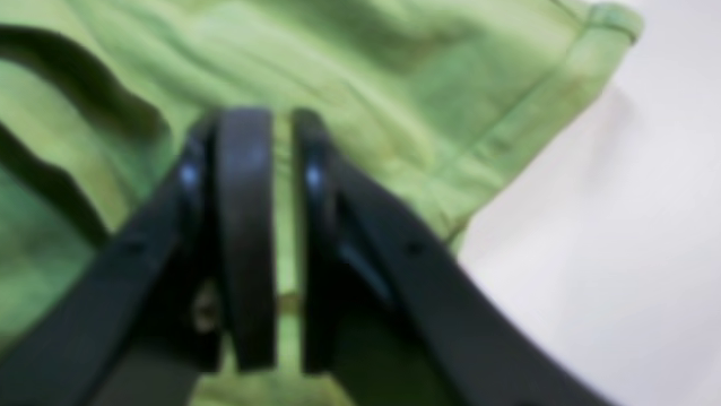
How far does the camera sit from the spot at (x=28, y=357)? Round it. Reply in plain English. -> The spot at (x=28, y=357) has a depth from the camera of 6 centimetres.
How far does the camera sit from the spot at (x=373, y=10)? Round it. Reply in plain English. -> The spot at (x=373, y=10) has a depth from the camera of 18 centimetres.
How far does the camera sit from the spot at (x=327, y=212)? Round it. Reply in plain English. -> The spot at (x=327, y=212) has a depth from the camera of 9 centimetres.
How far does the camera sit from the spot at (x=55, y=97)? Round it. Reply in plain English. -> The spot at (x=55, y=97) has a depth from the camera of 16 centimetres.
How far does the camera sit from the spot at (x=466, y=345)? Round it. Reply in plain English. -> The spot at (x=466, y=345) has a depth from the camera of 7 centimetres.
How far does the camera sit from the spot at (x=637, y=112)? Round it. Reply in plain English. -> The spot at (x=637, y=112) has a depth from the camera of 23 centimetres.
